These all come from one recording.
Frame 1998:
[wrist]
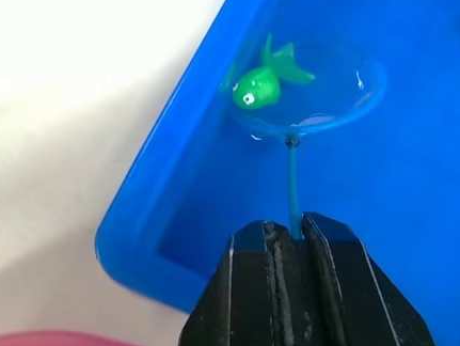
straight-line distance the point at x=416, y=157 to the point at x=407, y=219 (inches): 1.3
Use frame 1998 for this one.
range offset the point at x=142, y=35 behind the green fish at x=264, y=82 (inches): 1.4
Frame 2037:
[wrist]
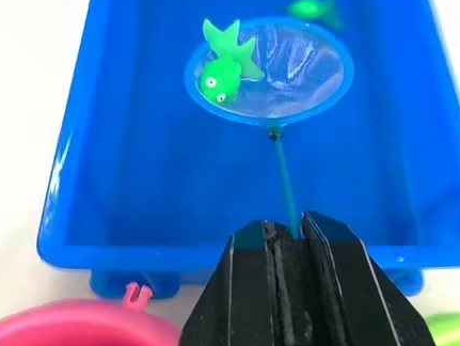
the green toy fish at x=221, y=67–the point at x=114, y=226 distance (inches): 4.2
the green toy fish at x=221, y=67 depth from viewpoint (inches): 7.8
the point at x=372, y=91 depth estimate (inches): 11.2
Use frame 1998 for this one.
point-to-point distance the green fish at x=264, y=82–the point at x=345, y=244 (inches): 4.7
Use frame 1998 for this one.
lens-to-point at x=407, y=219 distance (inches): 7.7
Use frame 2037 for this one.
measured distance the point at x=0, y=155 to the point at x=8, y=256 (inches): 2.7
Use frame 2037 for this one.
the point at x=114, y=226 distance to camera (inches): 9.3
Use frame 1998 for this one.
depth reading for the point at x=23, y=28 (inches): 8.1
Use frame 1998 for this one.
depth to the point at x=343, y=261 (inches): 2.6
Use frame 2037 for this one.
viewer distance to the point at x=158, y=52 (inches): 11.6
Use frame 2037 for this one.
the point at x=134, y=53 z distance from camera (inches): 10.9
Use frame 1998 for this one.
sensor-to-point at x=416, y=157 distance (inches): 8.0
